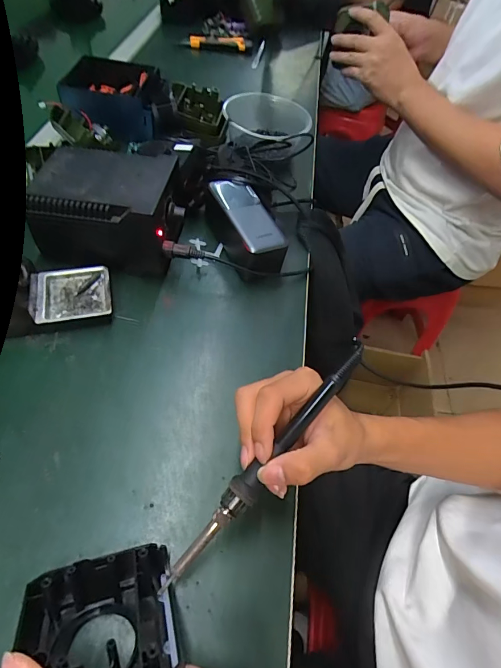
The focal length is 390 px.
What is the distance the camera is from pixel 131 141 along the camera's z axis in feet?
1.91

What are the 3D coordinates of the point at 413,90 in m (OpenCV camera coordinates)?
(0.265, -0.398, 0.632)

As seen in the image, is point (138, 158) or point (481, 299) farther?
point (481, 299)

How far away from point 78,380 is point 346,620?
0.44m

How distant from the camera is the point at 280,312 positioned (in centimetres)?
44.5

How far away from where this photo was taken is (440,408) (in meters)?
1.23

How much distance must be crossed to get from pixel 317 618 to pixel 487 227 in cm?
72.2

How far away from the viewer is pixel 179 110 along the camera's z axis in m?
0.56

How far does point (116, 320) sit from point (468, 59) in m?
0.69

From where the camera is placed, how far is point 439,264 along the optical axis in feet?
2.55

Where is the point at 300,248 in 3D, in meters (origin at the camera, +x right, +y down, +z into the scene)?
(0.066, -0.113, 0.514)

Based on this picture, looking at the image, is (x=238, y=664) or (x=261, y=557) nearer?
(x=238, y=664)

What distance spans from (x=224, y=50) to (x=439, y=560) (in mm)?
950

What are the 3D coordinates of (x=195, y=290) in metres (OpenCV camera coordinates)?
(-0.064, -0.050, 0.448)

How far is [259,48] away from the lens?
32.01 inches

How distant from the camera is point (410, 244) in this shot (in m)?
0.76

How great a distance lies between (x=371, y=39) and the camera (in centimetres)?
63.0

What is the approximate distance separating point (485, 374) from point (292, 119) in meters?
1.40

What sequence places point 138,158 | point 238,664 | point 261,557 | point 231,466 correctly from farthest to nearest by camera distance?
point 138,158
point 231,466
point 261,557
point 238,664

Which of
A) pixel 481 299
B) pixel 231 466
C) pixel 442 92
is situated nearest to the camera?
pixel 231 466

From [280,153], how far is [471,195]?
380 millimetres

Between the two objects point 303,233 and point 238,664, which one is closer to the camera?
point 238,664

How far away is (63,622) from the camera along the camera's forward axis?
9.95 inches
